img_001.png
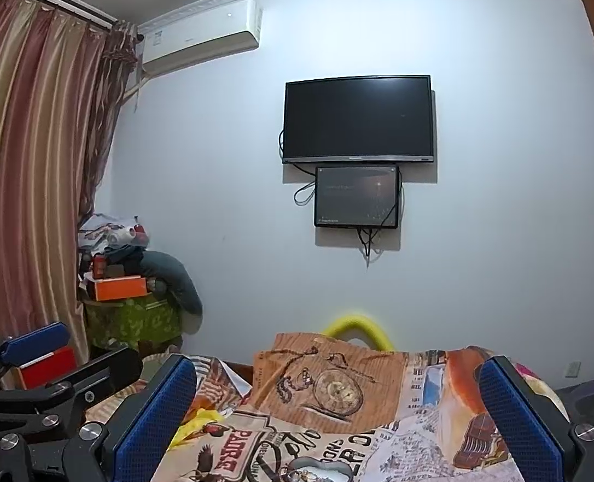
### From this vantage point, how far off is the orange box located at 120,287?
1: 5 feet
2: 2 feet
1

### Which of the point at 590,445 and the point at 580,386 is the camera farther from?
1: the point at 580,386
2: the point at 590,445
1

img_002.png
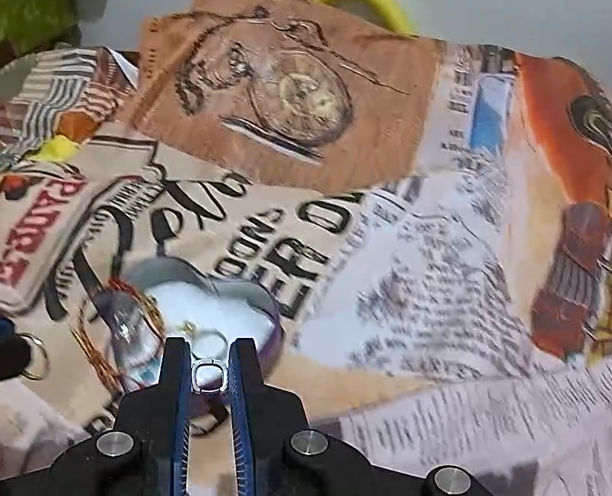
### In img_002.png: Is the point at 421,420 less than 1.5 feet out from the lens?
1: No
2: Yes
2

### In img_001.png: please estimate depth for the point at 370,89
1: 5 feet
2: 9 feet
1

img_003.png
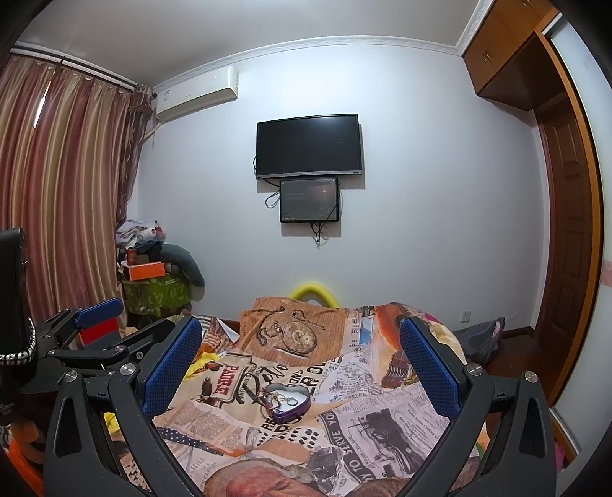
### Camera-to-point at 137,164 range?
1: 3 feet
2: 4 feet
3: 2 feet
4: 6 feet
4

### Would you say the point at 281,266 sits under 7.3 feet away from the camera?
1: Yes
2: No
1

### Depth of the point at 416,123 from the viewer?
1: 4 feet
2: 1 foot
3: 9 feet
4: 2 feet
1

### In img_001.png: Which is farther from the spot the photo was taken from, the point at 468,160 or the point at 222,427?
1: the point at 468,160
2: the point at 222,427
1

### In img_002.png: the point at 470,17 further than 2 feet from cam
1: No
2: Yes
2

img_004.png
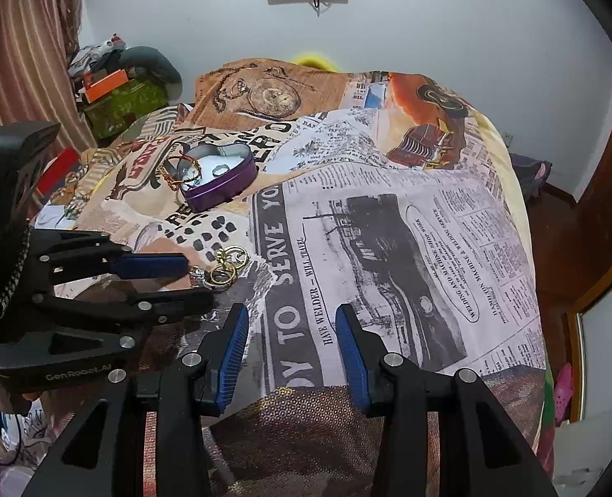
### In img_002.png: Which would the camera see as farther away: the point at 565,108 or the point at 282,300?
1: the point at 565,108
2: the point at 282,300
1

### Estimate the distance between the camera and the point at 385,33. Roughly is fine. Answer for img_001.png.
5 feet

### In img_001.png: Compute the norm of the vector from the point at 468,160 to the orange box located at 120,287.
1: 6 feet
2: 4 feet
1

